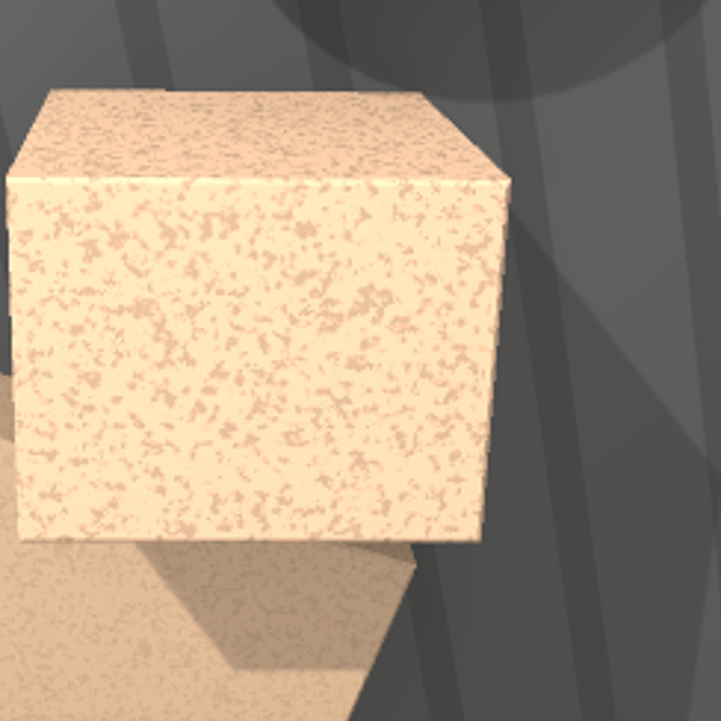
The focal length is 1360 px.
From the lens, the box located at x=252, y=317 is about 20 centimetres away.
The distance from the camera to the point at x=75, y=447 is 20 centimetres.
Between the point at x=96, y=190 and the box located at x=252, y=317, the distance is 3 centimetres.
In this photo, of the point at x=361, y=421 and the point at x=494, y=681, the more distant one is the point at x=494, y=681.
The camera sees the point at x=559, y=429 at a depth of 29 centimetres.
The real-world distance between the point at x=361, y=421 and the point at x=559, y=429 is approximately 10 centimetres.
